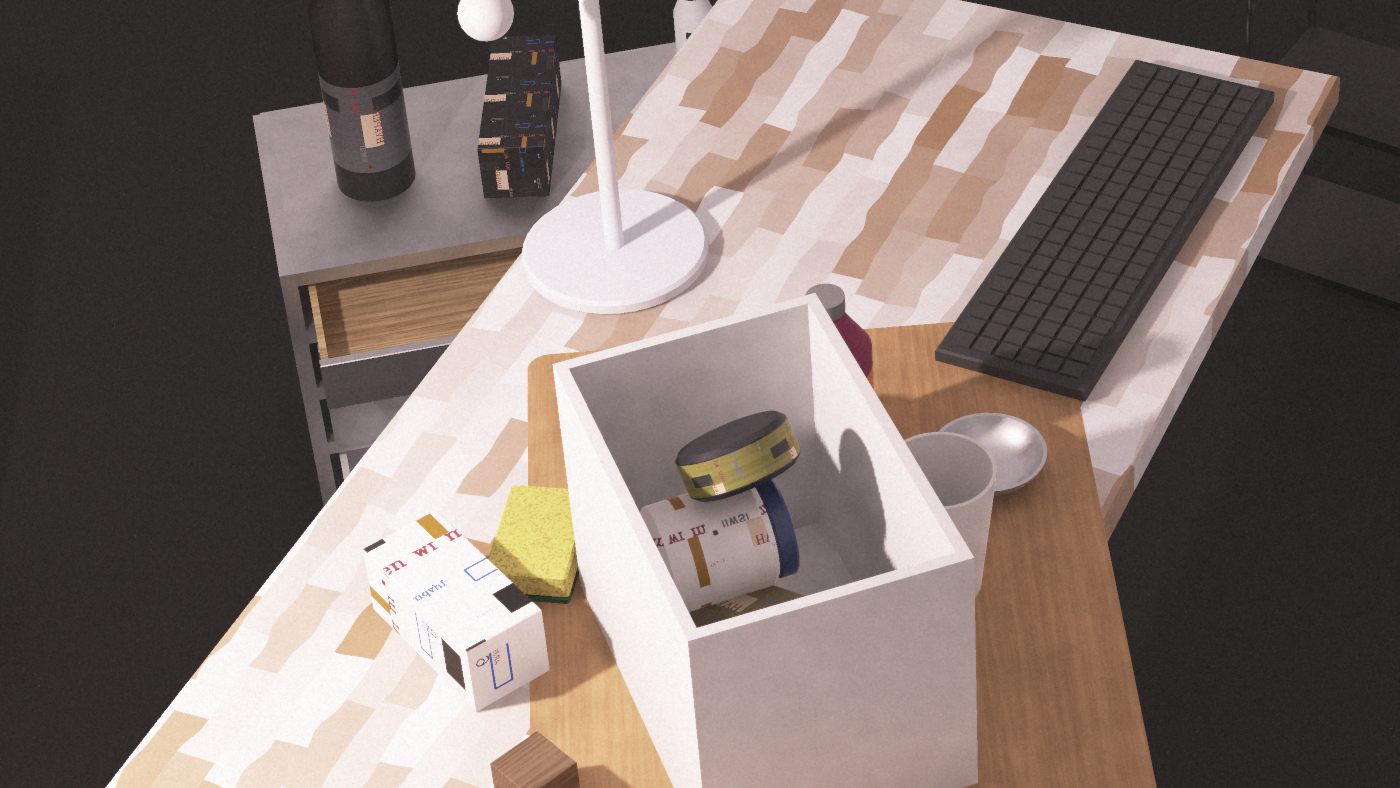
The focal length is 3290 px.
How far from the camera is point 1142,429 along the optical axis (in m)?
2.58

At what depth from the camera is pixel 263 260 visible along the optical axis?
428.7cm

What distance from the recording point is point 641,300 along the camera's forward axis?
2.73 metres

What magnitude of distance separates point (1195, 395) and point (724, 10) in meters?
1.13

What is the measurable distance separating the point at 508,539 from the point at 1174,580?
1417 millimetres

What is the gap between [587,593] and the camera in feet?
8.11

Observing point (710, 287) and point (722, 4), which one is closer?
point (710, 287)

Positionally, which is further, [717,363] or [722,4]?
[722,4]

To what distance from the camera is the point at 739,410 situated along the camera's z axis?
7.950 ft

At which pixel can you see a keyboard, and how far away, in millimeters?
(1105, 230), 2746 millimeters

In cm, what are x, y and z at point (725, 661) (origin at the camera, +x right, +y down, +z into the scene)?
(1.7, 17.5, 215.3)

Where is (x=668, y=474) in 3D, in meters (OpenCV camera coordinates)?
(-0.023, 0.060, 2.439)

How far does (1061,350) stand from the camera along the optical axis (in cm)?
263.4

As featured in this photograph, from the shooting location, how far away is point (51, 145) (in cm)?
451.1

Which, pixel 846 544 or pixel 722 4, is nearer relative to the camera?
pixel 846 544

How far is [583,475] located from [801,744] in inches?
10.37

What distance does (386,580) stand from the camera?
243.3cm

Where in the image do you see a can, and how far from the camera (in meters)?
[738,456], 2.281 meters

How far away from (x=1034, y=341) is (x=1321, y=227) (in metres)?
1.62
